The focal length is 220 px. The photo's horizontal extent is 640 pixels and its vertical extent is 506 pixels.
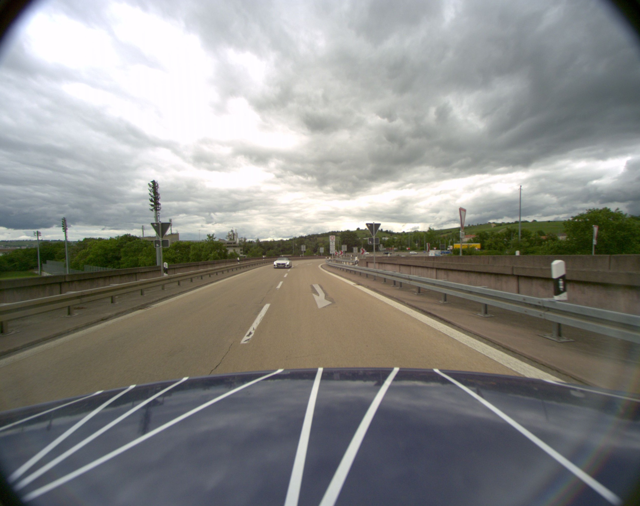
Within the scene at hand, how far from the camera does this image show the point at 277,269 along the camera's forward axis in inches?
991

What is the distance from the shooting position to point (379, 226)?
461 inches

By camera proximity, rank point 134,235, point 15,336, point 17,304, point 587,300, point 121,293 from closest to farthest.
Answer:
point 587,300 < point 15,336 < point 17,304 < point 121,293 < point 134,235

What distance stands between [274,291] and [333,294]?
2802 mm

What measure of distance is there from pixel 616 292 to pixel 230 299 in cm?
956

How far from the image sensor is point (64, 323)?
5.62m

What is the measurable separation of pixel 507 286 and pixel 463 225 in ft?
18.8

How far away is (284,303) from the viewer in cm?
773

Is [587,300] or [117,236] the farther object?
[117,236]

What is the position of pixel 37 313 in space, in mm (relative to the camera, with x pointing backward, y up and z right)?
(-4792, -1243, -6049)

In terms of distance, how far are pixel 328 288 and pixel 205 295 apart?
5.37 m

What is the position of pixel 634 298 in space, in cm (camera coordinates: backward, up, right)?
(-318, -60, 444)

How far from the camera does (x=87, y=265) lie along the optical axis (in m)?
76.4

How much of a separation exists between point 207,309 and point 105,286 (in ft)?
13.6

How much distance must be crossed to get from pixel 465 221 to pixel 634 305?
771 cm

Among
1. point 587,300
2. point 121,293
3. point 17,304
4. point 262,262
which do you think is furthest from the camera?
point 262,262

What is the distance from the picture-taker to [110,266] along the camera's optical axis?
207 ft

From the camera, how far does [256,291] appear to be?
33.8ft

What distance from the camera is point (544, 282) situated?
4331 millimetres

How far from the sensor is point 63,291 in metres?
6.56

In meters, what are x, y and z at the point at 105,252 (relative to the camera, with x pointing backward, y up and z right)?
(-65.05, 0.79, -62.58)

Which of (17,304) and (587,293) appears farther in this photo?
(17,304)

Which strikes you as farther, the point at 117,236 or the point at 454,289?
the point at 117,236
